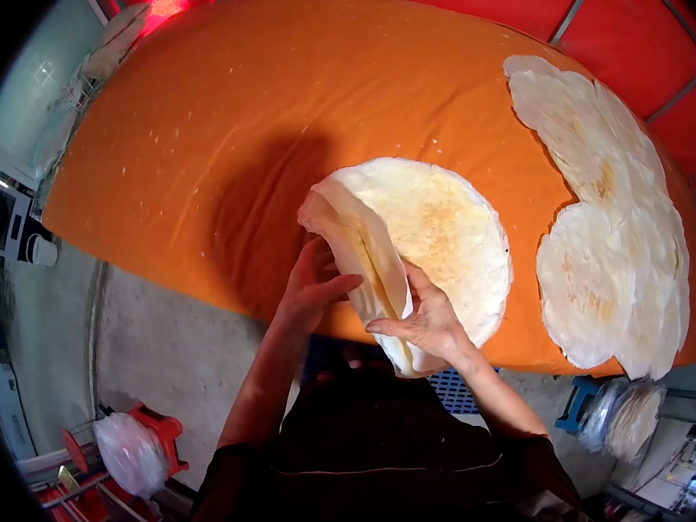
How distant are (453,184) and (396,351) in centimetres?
33.0

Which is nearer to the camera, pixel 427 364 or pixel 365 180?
pixel 427 364

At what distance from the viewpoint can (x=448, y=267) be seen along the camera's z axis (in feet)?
1.46

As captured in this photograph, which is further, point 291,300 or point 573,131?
point 573,131

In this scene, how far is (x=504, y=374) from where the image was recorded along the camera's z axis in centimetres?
124.1

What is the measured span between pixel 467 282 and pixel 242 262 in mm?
404

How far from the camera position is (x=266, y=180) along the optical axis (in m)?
0.48

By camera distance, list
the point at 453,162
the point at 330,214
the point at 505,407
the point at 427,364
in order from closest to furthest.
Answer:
1. the point at 505,407
2. the point at 427,364
3. the point at 330,214
4. the point at 453,162

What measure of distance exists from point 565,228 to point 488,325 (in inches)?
12.19

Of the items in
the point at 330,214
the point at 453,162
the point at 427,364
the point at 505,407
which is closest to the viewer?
the point at 505,407

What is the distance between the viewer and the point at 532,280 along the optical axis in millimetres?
447

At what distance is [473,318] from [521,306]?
117 millimetres

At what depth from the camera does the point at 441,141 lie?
503 millimetres

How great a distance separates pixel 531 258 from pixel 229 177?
639mm

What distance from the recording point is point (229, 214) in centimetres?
47.2

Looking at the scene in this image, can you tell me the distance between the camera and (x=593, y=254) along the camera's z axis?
44.5 centimetres

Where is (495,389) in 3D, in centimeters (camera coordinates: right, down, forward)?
(17.3, 15.5, 25.7)

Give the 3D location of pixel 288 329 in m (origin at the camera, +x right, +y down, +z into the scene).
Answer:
(-0.064, 0.072, 0.273)

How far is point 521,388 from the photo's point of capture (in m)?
1.25

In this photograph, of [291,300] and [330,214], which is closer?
[291,300]

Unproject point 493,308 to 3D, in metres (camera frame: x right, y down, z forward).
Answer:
(0.264, 0.088, 0.431)

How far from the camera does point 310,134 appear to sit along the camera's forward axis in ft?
1.65

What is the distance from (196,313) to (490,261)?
1.35 m
